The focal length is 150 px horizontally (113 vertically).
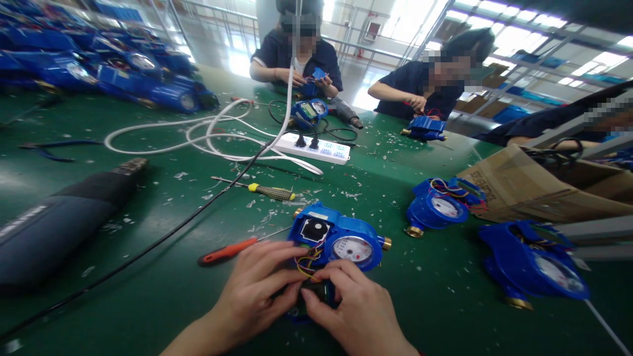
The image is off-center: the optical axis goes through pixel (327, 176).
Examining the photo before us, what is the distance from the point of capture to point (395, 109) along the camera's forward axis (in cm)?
100.9

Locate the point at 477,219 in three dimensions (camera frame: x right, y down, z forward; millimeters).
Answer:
(422, 162, 431)

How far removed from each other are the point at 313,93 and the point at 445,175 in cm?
78.5

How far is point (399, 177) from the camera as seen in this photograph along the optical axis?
1.656ft

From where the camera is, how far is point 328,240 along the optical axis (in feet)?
0.752

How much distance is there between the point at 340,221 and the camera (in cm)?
24.1

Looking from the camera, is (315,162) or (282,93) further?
(282,93)

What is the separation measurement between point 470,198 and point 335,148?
1.218ft

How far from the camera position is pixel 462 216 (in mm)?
303

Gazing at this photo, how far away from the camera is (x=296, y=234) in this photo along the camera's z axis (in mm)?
243

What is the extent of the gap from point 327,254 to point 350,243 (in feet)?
0.133

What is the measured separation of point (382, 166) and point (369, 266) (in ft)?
1.303

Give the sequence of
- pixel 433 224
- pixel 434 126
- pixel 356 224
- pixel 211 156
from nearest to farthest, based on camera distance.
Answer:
pixel 356 224 < pixel 433 224 < pixel 211 156 < pixel 434 126

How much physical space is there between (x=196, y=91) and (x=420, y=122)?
33.82 inches

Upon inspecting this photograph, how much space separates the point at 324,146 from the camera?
493mm

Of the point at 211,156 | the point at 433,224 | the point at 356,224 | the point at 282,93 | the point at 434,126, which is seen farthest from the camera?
the point at 282,93

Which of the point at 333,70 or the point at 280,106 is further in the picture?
the point at 333,70

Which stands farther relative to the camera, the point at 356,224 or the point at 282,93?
the point at 282,93

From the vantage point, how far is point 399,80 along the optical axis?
2.579 ft

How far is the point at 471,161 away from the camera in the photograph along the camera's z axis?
2.261 feet

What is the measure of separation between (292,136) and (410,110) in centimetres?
96.9

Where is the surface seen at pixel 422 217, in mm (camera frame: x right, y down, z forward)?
(205, 117, 331)

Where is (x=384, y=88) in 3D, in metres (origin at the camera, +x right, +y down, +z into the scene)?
(0.287, -0.589, 0.764)
